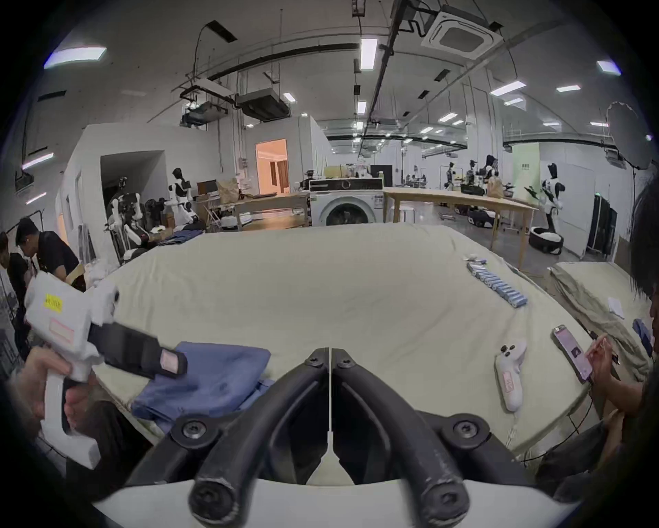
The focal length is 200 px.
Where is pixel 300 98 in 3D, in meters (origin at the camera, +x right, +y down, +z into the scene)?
(-1.200, -6.898, 6.183)

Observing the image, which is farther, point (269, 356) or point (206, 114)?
point (206, 114)

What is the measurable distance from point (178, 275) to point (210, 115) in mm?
6295

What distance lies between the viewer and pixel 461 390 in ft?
0.68

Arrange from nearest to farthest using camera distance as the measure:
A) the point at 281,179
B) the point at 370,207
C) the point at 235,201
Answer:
the point at 370,207, the point at 235,201, the point at 281,179

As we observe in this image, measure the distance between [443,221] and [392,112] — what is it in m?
5.91

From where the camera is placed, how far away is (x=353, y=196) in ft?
4.77

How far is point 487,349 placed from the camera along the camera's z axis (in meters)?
0.26

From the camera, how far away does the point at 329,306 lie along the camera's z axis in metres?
0.43

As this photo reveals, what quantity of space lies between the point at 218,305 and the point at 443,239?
931 mm

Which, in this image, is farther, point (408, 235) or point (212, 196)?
point (212, 196)

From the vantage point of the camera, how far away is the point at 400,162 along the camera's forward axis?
6.79m

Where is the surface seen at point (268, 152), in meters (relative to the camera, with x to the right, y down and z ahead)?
(-2.144, -3.938, 5.929)

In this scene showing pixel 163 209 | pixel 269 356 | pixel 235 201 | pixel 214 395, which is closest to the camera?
pixel 214 395

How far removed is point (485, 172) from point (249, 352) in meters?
4.61

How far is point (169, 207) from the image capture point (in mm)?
3704

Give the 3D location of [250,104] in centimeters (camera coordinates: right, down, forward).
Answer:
(-215.9, -433.6, 383.7)

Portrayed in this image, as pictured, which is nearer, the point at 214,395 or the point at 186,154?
the point at 214,395

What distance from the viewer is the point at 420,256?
652mm

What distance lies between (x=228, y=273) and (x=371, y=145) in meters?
8.08

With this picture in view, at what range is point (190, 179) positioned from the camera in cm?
424.8

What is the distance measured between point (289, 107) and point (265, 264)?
23.376 feet

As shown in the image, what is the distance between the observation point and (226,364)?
0.847ft
